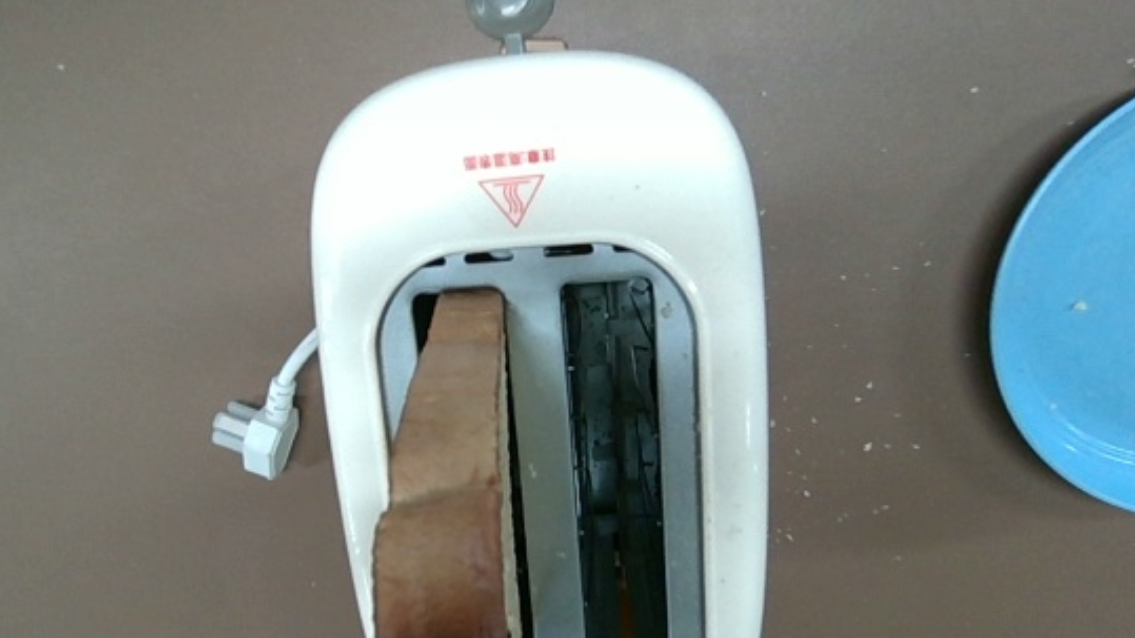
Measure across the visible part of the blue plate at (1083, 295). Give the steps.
Real size: about 15.3 cm
Edge pixels: (1082, 140), (1082, 489)
Apparent size = 489 - 140 = 349 px
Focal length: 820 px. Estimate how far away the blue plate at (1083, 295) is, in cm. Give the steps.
Distance from the camera = focal length * real size / apparent size = 820 * 15.3 / 349 = 35.9 cm
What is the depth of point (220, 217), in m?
0.387
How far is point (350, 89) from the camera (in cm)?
36.7
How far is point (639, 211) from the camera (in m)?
0.213
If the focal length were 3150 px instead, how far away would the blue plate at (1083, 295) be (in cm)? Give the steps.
Distance from the camera = focal length * real size / apparent size = 3150 * 15.3 / 349 = 138.1 cm
